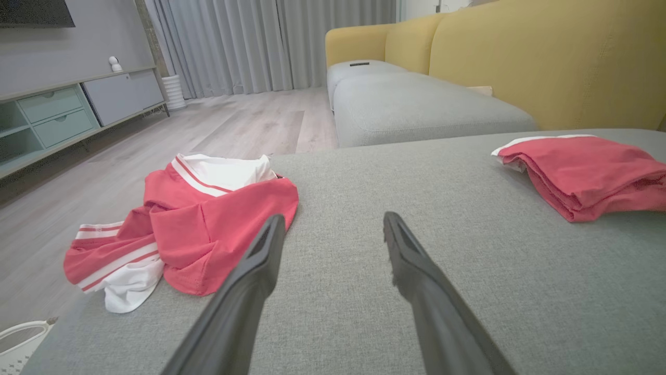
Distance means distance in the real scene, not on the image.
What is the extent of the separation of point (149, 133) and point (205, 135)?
0.664 metres

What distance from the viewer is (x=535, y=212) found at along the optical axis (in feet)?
0.922

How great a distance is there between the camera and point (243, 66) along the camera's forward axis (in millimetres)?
3535

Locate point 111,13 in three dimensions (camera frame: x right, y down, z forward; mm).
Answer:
(-2237, -1874, 2412)

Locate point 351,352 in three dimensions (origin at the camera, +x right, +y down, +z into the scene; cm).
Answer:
(1.4, 11.7, 19.0)

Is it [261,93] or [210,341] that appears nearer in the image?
[210,341]

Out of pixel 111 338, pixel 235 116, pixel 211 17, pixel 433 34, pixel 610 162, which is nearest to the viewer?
pixel 111 338

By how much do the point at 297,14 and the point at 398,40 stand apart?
1814 millimetres

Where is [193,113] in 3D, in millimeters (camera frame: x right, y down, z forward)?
(-1549, -942, 2789)

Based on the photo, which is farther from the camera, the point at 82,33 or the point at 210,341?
the point at 82,33

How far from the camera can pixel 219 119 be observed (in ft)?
8.011

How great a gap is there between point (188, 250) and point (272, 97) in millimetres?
3324

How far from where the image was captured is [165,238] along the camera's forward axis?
9.63 inches

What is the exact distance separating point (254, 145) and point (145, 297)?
63.00 inches

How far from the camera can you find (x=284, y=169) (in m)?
0.442

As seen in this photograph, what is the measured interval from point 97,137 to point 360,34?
273.3cm

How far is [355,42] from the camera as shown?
2.668m

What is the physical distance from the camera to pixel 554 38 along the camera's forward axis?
700 mm

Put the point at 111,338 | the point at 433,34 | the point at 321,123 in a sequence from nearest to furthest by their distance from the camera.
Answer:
the point at 111,338, the point at 433,34, the point at 321,123

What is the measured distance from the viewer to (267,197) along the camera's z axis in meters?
0.305

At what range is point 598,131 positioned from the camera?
50.8cm

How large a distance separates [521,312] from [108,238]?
0.408 metres

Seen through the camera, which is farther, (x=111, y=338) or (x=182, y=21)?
(x=182, y=21)
